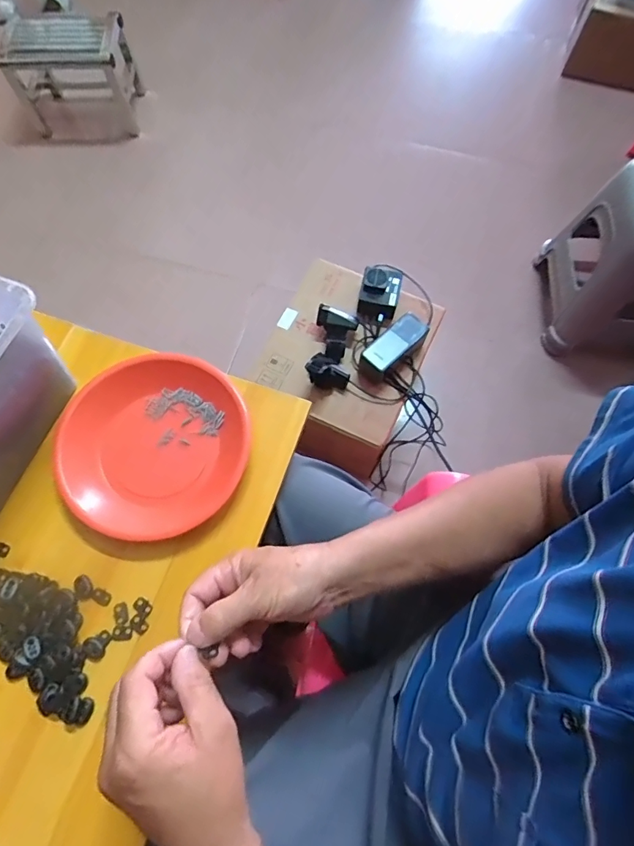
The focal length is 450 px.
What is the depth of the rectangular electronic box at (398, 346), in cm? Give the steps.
Edge pixels: (363, 374), (422, 321)
Actual size ≈ 14.2 cm
Apparent size = √((422 - 363)² + (374 - 321)²) = 79 px
Depth = focal length · actual size / apparent size = 450 · 14.2 / 79 = 80.9 cm
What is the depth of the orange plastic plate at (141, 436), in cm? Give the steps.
Edge pixels: (54, 448), (250, 448)
Actual size ≈ 20.5 cm
Apparent size = 250 - 54 = 196 px
Depth = focal length · actual size / apparent size = 450 · 20.5 / 196 = 47.1 cm
